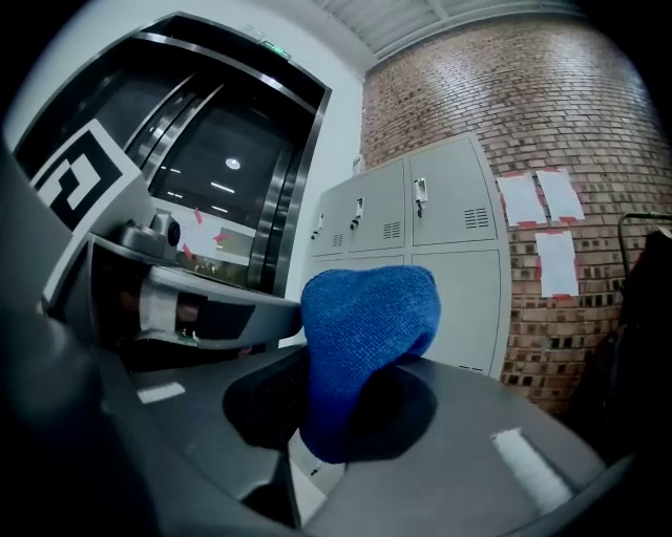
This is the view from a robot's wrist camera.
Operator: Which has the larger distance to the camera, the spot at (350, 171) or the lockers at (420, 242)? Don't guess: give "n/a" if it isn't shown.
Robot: For the spot at (350, 171) versus the lockers at (420, 242), the deeper object is the spot at (350, 171).
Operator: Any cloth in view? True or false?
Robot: True.
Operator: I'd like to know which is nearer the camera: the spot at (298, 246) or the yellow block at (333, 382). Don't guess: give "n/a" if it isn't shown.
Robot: n/a
